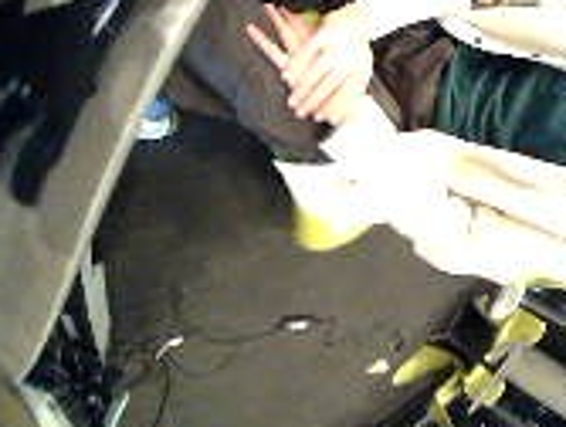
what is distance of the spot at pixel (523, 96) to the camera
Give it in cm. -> Approx. 23.5 cm
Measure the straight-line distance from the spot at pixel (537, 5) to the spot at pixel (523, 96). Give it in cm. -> Approx. 15.7 cm
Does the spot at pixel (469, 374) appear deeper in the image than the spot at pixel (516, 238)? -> Yep
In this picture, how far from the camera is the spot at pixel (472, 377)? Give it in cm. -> Approx. 202.9 cm
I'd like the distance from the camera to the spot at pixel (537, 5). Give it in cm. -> Approx. 16.6 cm
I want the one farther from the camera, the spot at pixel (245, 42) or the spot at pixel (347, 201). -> The spot at pixel (347, 201)
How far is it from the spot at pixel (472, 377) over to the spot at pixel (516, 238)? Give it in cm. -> Approx. 303.7 cm
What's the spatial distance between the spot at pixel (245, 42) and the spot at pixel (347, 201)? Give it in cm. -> Approx. 32.2 cm
